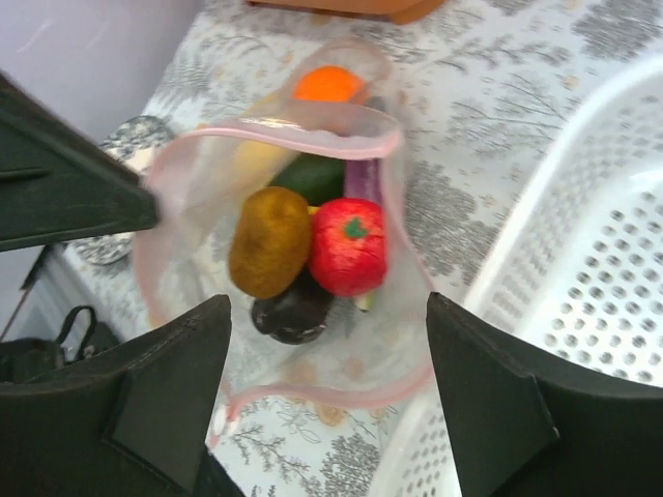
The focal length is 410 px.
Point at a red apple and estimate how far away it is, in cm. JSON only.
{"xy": [350, 246], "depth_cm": 23.9}
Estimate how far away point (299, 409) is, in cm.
35.8
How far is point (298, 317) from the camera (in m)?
0.265
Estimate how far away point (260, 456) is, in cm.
36.5
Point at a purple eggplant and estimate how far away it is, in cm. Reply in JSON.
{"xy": [364, 175], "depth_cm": 31.4}
